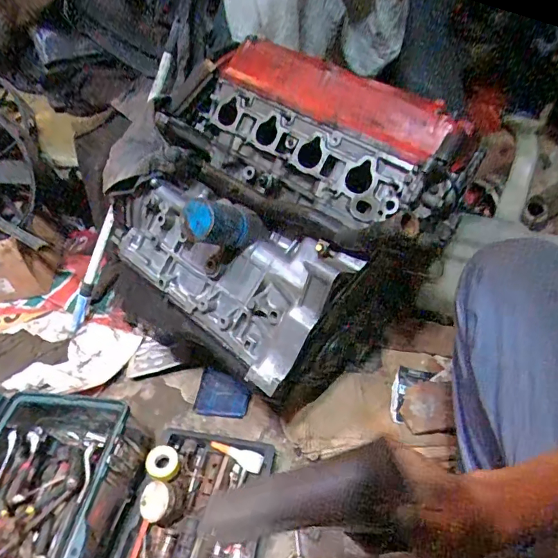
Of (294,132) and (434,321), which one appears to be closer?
(294,132)

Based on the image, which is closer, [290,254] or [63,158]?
[290,254]

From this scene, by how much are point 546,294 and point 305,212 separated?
1.063ft

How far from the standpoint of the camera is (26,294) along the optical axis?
3.547ft

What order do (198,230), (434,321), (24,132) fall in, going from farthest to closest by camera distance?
(24,132) → (434,321) → (198,230)

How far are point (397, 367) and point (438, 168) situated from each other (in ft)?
1.494

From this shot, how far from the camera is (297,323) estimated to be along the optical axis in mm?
613

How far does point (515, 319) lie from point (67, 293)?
1.026 m

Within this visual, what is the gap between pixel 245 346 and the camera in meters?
0.684

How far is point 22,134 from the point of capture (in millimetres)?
1008

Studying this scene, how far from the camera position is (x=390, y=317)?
0.839 meters

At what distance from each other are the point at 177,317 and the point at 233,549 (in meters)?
0.380

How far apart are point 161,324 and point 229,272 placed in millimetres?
182

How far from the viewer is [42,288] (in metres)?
1.097

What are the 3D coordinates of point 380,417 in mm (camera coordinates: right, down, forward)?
(186, 253, 810)

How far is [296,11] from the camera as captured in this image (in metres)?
0.693

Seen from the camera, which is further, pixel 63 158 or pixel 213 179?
pixel 63 158

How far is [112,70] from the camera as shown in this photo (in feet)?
3.539

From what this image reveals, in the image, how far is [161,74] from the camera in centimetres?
87.9

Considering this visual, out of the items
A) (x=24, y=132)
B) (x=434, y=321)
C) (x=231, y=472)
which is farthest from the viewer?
(x=24, y=132)

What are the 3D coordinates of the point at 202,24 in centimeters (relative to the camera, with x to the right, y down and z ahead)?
(-13.3, -43.9, 76.6)

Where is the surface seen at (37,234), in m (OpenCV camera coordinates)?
(-0.574, -0.105, 1.056)

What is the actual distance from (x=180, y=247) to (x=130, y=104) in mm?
461
